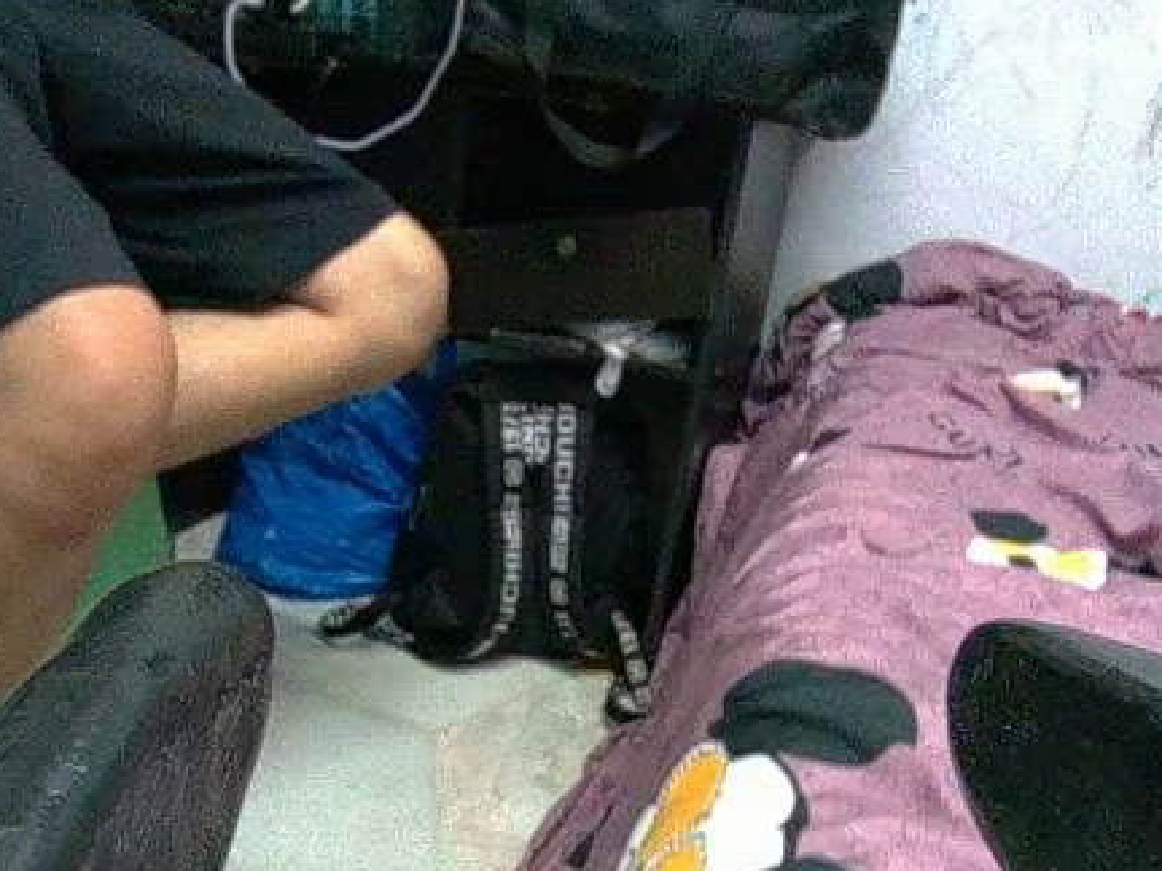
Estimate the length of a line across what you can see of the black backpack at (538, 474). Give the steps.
Actual size ≈ 38.5 cm
Edges: (487, 657), (577, 339)
Size in pixels = √((577 − 487)² + (657 − 339)²) = 330 px
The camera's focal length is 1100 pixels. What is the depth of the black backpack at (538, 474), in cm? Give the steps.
Distance from the camera = focal length × actual size ÷ size in pixels = 1100 × 38.5 ÷ 330 = 128.3 cm
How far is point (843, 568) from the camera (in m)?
0.668
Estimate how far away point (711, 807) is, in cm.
46.9
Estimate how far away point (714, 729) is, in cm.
53.2
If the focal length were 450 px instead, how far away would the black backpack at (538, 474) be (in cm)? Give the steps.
Distance from the camera = focal length × actual size ÷ size in pixels = 450 × 38.5 ÷ 330 = 52.5 cm
